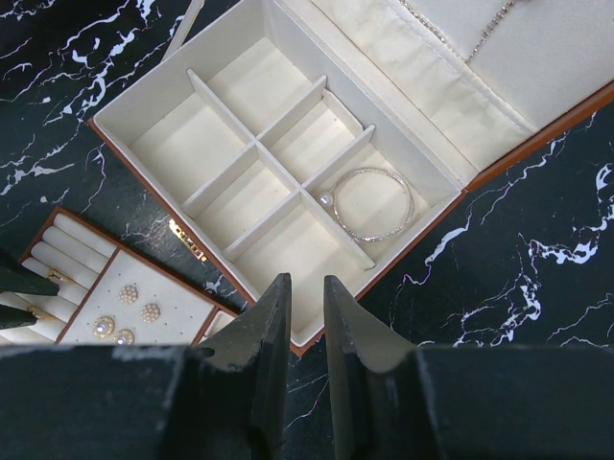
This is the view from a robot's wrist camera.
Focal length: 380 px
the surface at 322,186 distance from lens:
32.4 centimeters
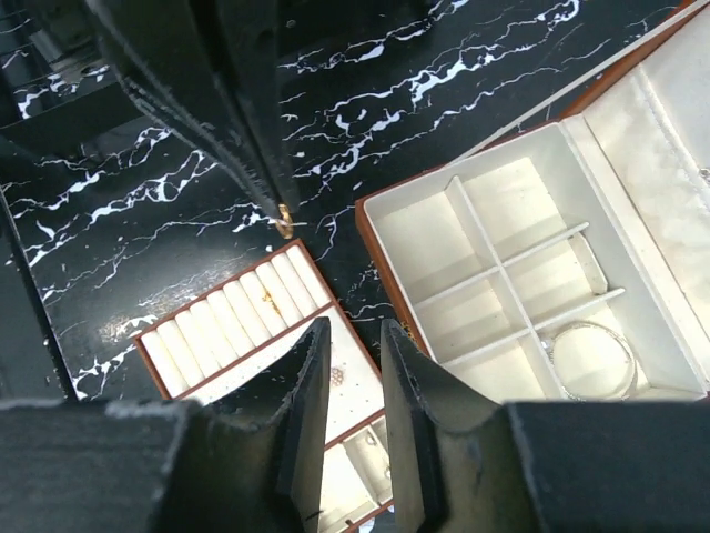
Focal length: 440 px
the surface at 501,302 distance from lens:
35.7 centimeters
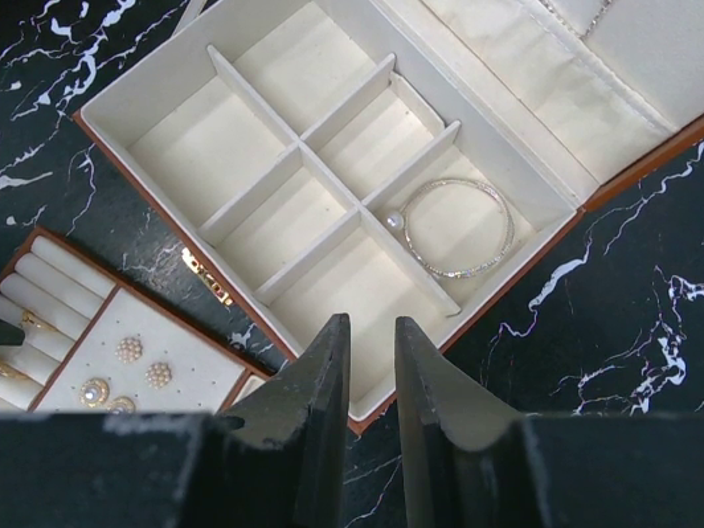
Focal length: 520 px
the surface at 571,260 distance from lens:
33.5 centimeters
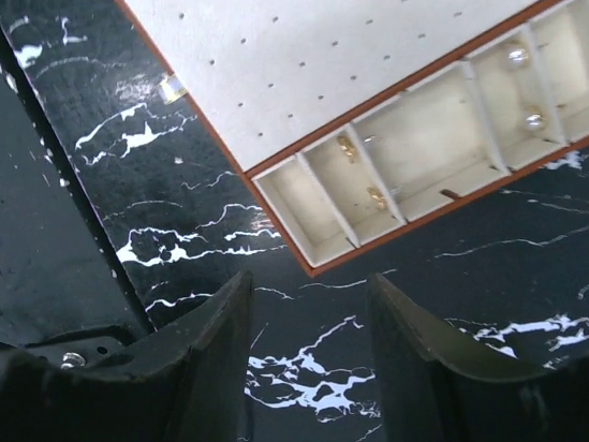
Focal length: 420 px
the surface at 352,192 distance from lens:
20.2 centimeters
